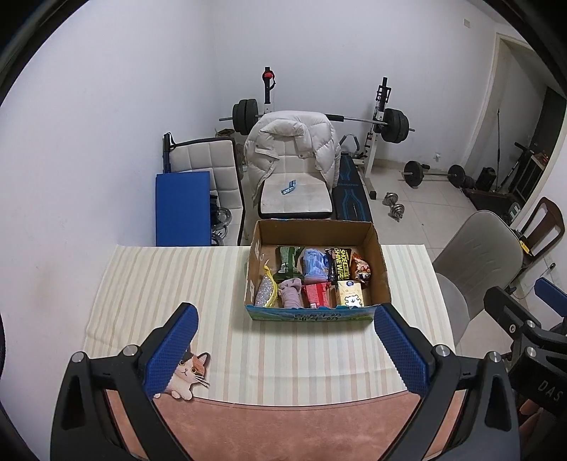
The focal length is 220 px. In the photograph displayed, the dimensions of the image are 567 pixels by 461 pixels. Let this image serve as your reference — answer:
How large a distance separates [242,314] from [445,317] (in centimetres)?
55.9

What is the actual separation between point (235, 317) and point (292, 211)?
714 mm

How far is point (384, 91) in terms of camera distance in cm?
120.7

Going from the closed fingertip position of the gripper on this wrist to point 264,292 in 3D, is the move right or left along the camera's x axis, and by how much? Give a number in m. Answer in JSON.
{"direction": "left", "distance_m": 0.047}

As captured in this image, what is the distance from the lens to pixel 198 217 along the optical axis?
0.92 meters

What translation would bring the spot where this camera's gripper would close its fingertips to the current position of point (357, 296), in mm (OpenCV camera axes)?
(167, 100, 345)

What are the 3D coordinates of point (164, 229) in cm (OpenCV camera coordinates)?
(-54.3, -3.6, 88.2)

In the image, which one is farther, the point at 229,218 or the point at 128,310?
the point at 229,218

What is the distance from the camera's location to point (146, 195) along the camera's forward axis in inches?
30.83

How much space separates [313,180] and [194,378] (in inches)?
44.94

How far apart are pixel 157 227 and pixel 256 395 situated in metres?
0.81

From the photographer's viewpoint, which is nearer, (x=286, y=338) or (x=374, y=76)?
(x=286, y=338)

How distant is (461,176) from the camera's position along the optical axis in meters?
1.75

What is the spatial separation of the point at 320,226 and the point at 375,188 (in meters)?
1.48

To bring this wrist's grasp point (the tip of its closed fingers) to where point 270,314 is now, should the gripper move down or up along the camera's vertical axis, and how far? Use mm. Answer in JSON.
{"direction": "down", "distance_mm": 124}

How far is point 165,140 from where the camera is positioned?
0.85 meters

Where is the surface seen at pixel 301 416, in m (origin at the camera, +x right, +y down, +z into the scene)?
(0.034, 0.374, 0.345)

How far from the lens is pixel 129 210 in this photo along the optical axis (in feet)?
2.23

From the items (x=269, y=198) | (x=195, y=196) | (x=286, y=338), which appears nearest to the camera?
(x=286, y=338)

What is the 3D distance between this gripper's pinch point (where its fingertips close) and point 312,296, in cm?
38.5

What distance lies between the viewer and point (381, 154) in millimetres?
1907

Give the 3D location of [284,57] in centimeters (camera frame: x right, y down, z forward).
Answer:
(-1.1, -136.4, 125.1)

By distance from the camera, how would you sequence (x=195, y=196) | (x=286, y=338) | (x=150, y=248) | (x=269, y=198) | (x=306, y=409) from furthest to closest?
1. (x=269, y=198)
2. (x=195, y=196)
3. (x=150, y=248)
4. (x=286, y=338)
5. (x=306, y=409)

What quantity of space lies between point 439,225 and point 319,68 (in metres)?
1.62

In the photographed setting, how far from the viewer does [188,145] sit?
884 millimetres

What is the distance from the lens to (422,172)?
1678mm

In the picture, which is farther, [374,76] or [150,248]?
[374,76]
